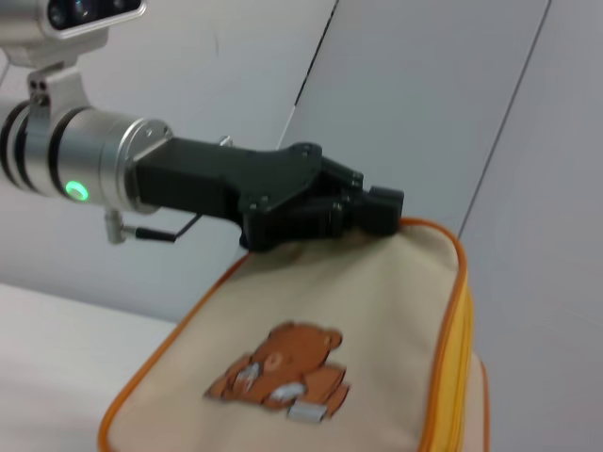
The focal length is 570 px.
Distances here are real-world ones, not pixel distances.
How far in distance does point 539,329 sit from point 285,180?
40.6 cm

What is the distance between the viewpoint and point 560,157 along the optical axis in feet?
2.075

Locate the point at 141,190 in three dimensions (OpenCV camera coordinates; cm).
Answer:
(-9.1, -2.0, 31.5)

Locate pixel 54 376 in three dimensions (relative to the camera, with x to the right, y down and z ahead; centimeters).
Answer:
(-24.0, 14.1, 54.4)

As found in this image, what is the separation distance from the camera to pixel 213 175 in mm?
299

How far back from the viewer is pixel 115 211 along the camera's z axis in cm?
34.8

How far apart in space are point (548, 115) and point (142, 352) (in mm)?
568

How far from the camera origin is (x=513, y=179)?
665mm

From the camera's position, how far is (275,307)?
0.258 meters

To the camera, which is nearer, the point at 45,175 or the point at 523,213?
the point at 45,175

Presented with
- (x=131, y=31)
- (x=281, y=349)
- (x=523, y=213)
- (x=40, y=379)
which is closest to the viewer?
(x=281, y=349)

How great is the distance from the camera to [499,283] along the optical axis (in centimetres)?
63.6

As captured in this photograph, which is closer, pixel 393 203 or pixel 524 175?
pixel 393 203

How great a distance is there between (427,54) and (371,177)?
19.0cm

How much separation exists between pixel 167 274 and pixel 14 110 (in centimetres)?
62.1

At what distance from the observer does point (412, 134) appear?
0.786m

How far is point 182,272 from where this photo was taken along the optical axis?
3.106ft

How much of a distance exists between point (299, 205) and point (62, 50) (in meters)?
0.157

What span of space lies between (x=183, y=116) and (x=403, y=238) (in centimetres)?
66.9

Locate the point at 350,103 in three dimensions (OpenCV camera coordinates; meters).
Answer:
(0.068, -0.196, 0.900)

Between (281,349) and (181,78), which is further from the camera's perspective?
(181,78)

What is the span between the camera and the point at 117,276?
878mm

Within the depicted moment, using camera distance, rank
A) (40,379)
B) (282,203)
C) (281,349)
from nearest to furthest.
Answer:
(281,349) → (282,203) → (40,379)
